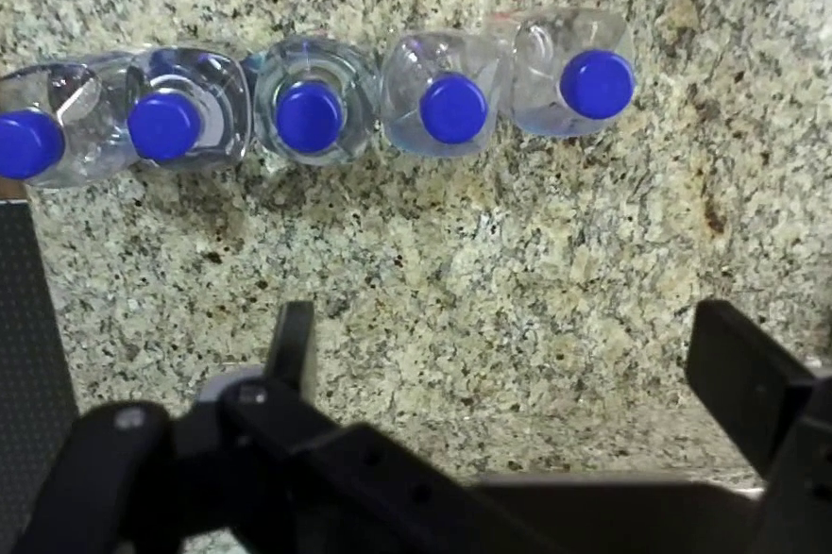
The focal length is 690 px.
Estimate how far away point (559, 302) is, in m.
0.545
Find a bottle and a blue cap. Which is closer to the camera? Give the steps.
Bottle: at (548, 105), depth ≈ 34.7 cm
Blue cap: at (598, 76), depth ≈ 30.4 cm
Depths: 30.4 < 34.7
Closer to the camera: blue cap
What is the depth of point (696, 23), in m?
0.471
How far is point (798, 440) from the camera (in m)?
0.095
